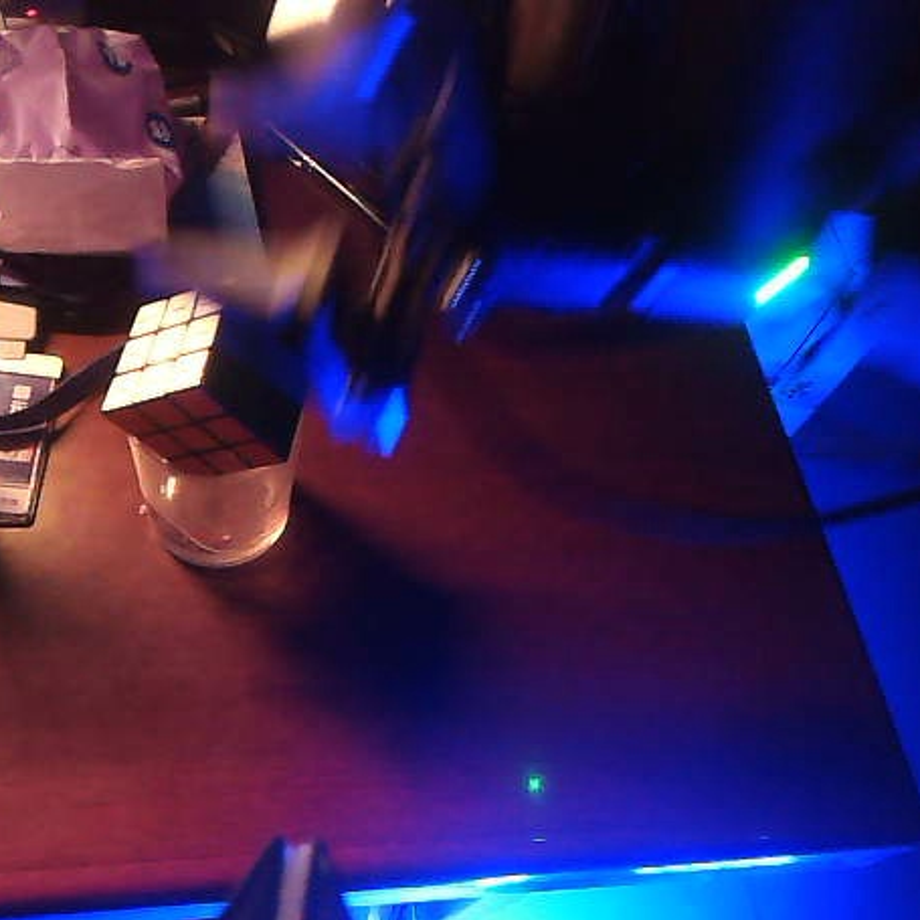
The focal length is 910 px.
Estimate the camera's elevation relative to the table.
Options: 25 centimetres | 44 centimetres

44 centimetres

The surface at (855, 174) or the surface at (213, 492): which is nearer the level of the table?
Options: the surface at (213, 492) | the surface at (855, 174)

the surface at (213, 492)

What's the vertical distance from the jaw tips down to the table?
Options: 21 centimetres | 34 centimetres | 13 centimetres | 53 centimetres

34 centimetres

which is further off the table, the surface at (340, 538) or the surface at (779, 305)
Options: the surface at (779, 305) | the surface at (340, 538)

the surface at (779, 305)

